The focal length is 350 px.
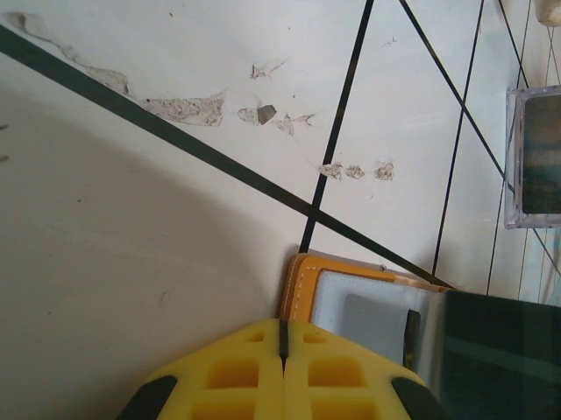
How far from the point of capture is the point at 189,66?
7.7 centimetres

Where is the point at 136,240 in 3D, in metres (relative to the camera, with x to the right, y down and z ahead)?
(-0.029, 0.006, 0.070)

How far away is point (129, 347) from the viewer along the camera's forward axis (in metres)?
0.07

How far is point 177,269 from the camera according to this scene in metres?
0.08

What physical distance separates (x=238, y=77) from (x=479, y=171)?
0.19 meters

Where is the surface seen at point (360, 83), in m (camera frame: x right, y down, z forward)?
(0.029, -0.046, 0.123)

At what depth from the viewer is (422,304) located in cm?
14.8

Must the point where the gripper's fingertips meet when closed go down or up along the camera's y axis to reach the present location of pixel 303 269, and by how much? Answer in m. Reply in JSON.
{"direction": "up", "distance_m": 0.018}

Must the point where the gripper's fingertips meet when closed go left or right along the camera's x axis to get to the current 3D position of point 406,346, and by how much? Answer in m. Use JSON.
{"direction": "right", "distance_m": 0.050}

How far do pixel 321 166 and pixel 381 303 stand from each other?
5.6 cm

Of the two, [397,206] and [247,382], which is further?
[397,206]

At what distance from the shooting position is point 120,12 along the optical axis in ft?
0.22

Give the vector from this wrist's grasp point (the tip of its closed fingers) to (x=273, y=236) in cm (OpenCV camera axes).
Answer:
(-0.3, -2.7, 0.3)

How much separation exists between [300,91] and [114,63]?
0.173 feet

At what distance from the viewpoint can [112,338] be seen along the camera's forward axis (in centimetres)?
6.8

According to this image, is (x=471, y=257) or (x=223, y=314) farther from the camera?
(x=471, y=257)

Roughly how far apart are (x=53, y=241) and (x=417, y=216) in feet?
0.47

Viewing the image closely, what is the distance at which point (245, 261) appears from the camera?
9.0 cm

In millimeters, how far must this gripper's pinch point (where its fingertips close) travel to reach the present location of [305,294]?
14

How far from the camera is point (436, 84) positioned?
16.8 cm

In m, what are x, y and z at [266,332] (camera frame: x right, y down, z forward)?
(-0.003, 0.029, 0.083)

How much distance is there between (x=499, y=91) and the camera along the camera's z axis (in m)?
0.24

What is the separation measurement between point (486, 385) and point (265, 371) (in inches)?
4.38

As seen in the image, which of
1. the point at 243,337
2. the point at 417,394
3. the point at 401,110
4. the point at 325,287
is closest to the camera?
the point at 417,394

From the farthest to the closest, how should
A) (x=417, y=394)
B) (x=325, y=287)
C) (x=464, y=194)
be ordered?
(x=464, y=194) → (x=325, y=287) → (x=417, y=394)
